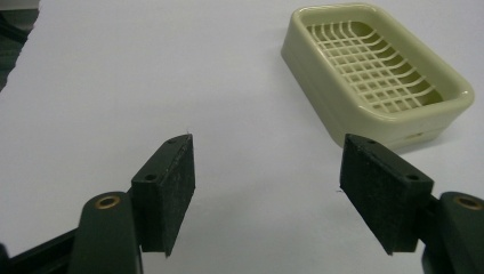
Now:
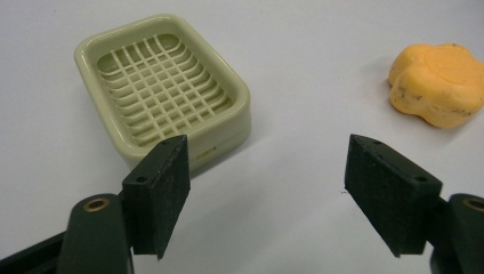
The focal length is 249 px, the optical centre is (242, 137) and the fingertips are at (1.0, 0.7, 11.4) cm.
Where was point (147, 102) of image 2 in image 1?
[351, 76]
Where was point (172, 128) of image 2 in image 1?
[381, 104]
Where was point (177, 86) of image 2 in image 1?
[376, 69]
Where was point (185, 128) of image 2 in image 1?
[392, 107]
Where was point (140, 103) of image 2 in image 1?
[345, 75]
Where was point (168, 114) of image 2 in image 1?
[374, 92]
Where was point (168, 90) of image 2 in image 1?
[368, 71]
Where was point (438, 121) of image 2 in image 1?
out of view
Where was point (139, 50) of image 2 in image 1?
[333, 31]
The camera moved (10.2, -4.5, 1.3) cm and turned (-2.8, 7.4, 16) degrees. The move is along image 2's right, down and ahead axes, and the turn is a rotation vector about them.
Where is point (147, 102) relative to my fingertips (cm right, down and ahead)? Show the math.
Same point in image 1: (351, 76)
Lens distortion: small
Without the rotation = (351, 76) rotated by (2.8, -7.4, -16) degrees = (295, 43)
Parallax in x = 295 - 147 = 148 px
Pixels from centre = 295 - 242 = 53 px
Depth = (focal length × move right - pixels from centre × move ahead) / parallax = (249 × 10.2 - 53 × 1.3) / 148 = (2539.8 - 68.9) / 148 = 2470.9 / 148 = 16.7 cm
Right of the camera = (x - centre x) × depth / focal length = (147 - 242) × 16.7 / 249 = -6.4 cm
Down from the camera = (y - centre y) × depth / focal length = (102 - 137) × 16.7 / 249 = -2.3 cm
From the fingertips = (right, down, depth) - fingertips = (-6.4, -2.3, 16.7) - (1.0, 0.7, 11.4) = (-7.4, -3.0, 5.3) cm
If I closed now, would that point be between the fingertips? no
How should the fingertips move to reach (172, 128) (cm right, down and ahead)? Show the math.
Same point in image 1: (381, 104)
Lens distortion: small
Without the rotation = (381, 104) rotated by (2.8, -7.4, -16) degrees = (328, 63)
Parallax in x = 328 - 172 = 156 px
Pixels from centre = 328 - 242 = 86 px
Depth = (focal length × move right - pixels from centre × move ahead) / parallax = (249 × 10.2 - 86 × 1.3) / 156 = (2539.8 - 111.8) / 156 = 2428 / 156 = 15.6 cm
Right of the camera = (x - centre x) × depth / focal length = (172 - 242) × 15.6 / 249 = -4.4 cm
Down from the camera = (y - centre y) × depth / focal length = (128 - 137) × 15.6 / 249 = -0.6 cm
From the fingertips = (right, down, depth) - fingertips = (-4.4, -0.6, 15.6) - (1.0, 0.7, 11.4) = (-5.4, -1.3, 4.2) cm
If I closed now, would that point be between the fingertips? no
